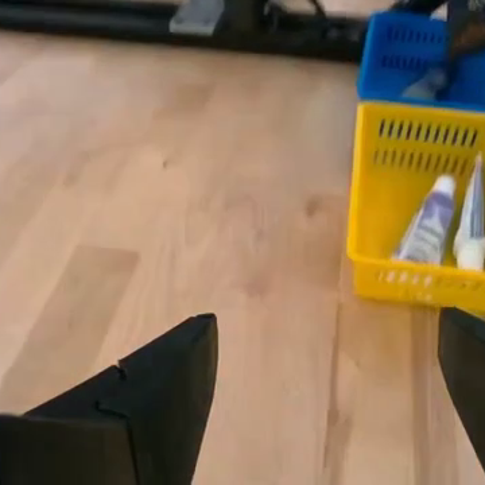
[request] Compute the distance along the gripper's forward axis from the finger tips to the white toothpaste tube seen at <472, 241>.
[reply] 17.8 cm.
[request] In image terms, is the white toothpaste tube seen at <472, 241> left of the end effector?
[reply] No.
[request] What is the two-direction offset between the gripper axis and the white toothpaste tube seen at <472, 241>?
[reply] Right 11.4 cm, then down 4.0 cm.
